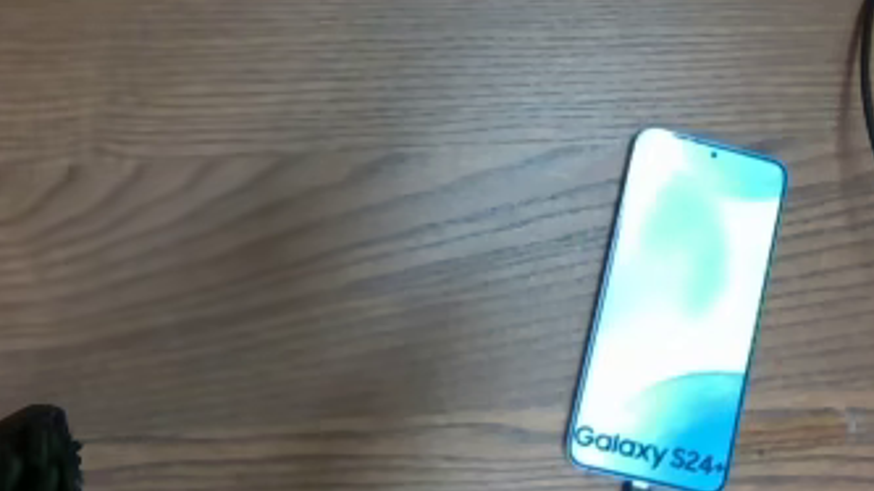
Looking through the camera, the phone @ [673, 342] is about 39.1 cm away.
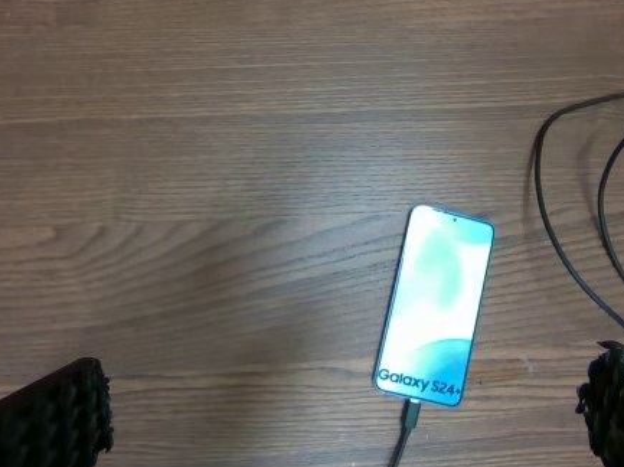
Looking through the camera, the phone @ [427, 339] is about 38.9 cm away.
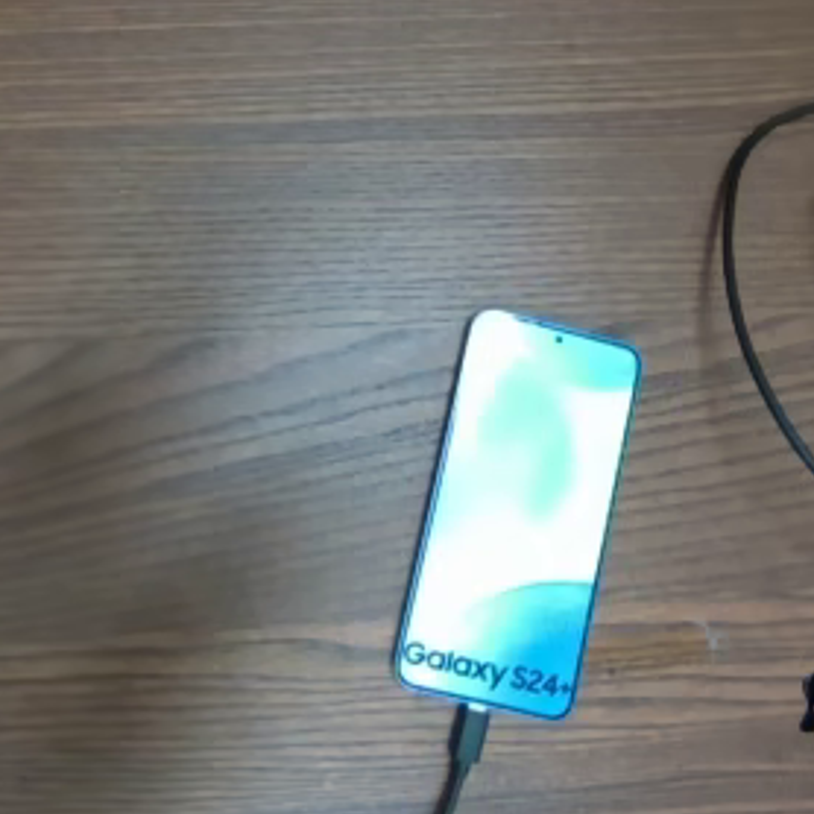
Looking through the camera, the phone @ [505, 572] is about 38.9 cm away.
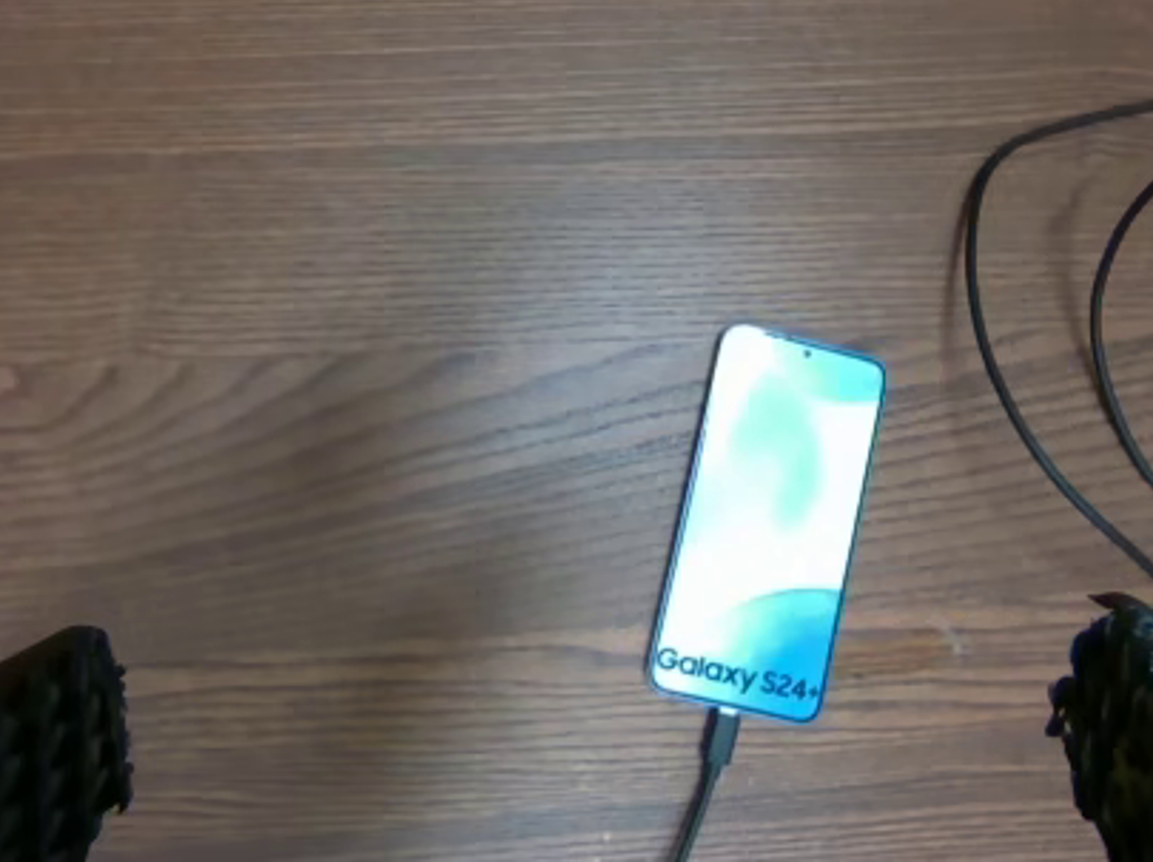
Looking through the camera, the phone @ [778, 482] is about 39.5 cm away.
